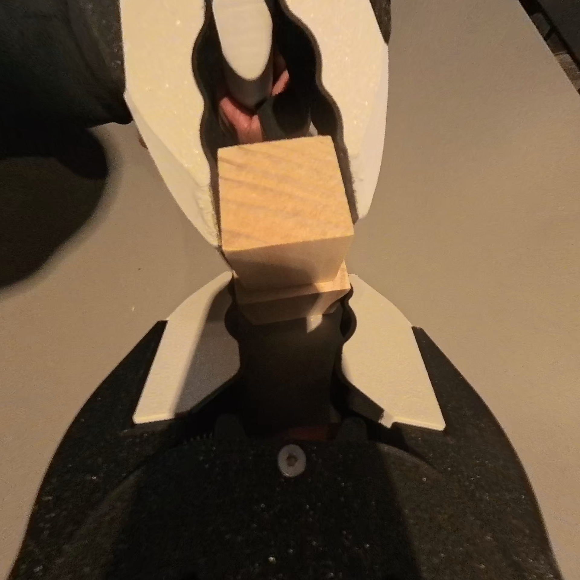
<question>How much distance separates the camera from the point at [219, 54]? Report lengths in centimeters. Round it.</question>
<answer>approximately 9 cm</answer>
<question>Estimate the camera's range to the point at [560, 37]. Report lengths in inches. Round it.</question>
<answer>approximately 9 in</answer>
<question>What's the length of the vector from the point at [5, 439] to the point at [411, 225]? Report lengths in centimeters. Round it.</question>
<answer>approximately 27 cm</answer>
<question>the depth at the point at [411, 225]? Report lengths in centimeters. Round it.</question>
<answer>approximately 17 cm</answer>
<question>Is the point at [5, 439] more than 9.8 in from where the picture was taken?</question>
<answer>no</answer>
